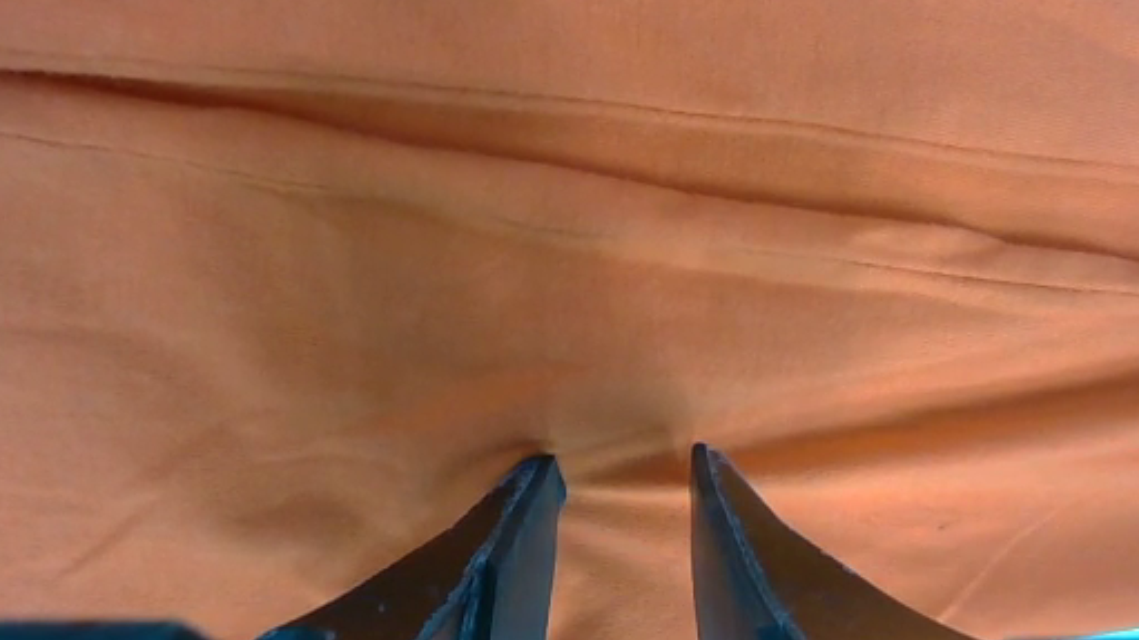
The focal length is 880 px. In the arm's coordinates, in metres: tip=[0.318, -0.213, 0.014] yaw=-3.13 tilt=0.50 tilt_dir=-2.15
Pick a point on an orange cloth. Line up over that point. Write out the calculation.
Orange cloth: pixel (355, 168)
Where the gripper would land: (606, 462)
Error right in the picture ~ -0.035 m
Error up in the picture ~ 0.054 m
Picture right, in the arm's axes = (cos(yaw), sin(yaw)) = (cos(-3.13), sin(-3.13)) = (-1.000, -0.012)
Picture up, in the arm's axes = (-sin(yaw), cos(yaw)) = (0.012, -1.000)
Move = error right * picture right + error up * picture up = -0.035 * (-1.000, -0.012) + 0.054 * (0.012, -1.000) = (0.036, -0.054) m
New position = tip + move = (0.318, -0.213) + (0.036, -0.054) = (0.354, -0.267) m
Length of the move = sqrt(0.036**2 + (-0.054)**2) = 0.065 m
Lined up before the move (within 0.02 m)? 0.065 >= 0.02, so no
